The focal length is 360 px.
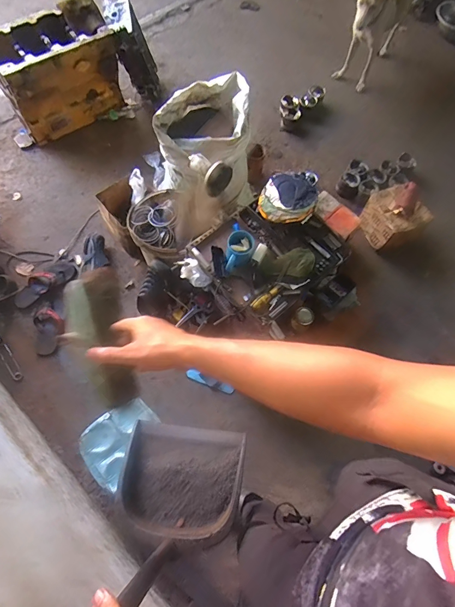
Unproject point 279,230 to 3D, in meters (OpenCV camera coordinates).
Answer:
(0.172, -0.244, 1.200)

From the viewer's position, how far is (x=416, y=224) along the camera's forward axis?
1499 millimetres

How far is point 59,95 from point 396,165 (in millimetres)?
1619

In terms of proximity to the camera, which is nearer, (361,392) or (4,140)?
(361,392)

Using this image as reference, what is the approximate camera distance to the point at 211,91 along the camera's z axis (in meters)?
1.299

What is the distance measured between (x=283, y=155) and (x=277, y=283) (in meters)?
0.979

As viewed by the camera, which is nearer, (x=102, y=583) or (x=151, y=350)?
(x=151, y=350)

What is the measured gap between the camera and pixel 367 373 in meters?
0.344

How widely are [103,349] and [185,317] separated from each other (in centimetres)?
80.0

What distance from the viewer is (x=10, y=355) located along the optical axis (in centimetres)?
134.6

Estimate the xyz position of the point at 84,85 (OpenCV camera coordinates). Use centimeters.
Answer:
(-66.8, -101.4, 167.3)

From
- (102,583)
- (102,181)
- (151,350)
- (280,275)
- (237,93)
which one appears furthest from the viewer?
(102,181)

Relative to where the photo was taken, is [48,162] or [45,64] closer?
[45,64]

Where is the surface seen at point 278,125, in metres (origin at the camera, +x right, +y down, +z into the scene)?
(0.268, -0.937, 1.887)

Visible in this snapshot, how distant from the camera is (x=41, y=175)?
168.5 cm

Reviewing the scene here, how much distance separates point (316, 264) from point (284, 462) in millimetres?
686

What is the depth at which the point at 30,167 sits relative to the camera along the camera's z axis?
1.698 meters

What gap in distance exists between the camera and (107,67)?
1.701 metres

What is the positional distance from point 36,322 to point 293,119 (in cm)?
159.0

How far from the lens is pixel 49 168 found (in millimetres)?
1709

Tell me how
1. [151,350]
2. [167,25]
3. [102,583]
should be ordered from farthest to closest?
[167,25] > [102,583] > [151,350]

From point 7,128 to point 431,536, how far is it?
7.299ft

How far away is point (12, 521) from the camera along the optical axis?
28.96 inches
